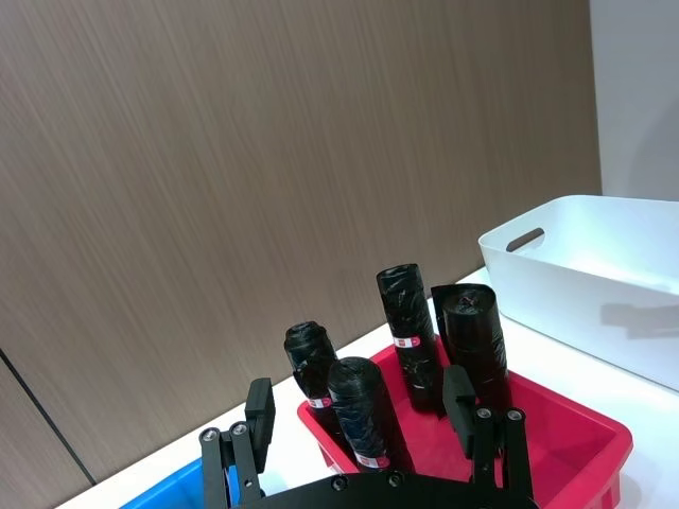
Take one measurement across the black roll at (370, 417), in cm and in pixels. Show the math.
Actual span ≈ 4.1 cm
Edge pixels: (342, 428), (394, 409)
Span in the image = √((394 − 342)² + (428 − 409)²) = 55 px
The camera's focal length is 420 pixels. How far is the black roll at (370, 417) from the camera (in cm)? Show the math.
Depth = focal length × actual span ÷ span in the image = 420 × 4.1 ÷ 55 = 31.3 cm
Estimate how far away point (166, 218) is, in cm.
50.1
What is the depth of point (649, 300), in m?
0.37
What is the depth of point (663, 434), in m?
0.37
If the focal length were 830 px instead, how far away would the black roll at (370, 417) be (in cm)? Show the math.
Depth = focal length × actual span ÷ span in the image = 830 × 4.1 ÷ 55 = 61.9 cm
